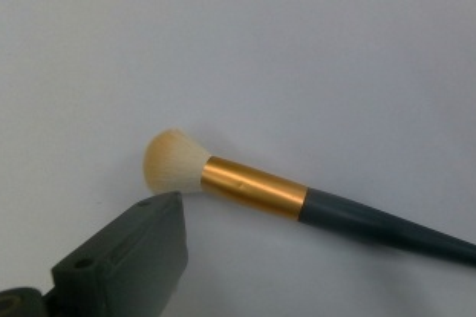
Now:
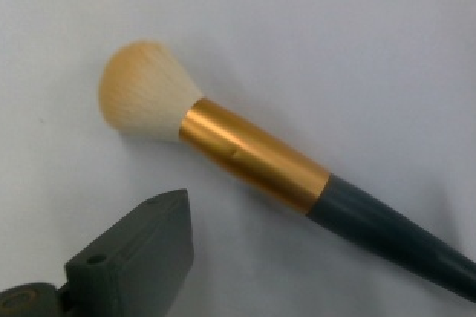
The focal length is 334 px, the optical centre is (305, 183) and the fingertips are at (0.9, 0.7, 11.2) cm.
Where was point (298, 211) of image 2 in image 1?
[290, 218]
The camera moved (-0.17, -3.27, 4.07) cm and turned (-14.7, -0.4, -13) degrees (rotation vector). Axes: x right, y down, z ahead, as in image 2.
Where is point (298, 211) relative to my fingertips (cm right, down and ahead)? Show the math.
In image 1: (290, 218)
Lens distortion: small
With the camera's turn undone = (290, 218) rotated by (14.7, 0.4, 13) degrees = (294, 128)
Disparity in y = 128 - 211 = -83 px
Pixels from centre = 128 - 183 = -55 px
Depth = (focal length * move down - pixels from centre * move ahead) / disparity = (334 * (-3.27) - (-55) * 4.07) / (-83) = (-1092.18 - (-223.85)) / (-83) = -868.33 / (-83) = 10.5 cm
Right of the camera = (x - centre x) * depth / focal length = (298 - 305) * 10.5 / 334 = -0.2 cm
Down from the camera = (y - centre y) * depth / focal length = (211 - 183) * 10.5 / 334 = 0.9 cm
Offset = (right, down, depth) - fingertips = (-0.2, 0.9, 10.5) - (0.9, 0.7, 11.2) = (-1.1, 0.2, -0.7) cm
Would the fingertips close on that exact spot? yes
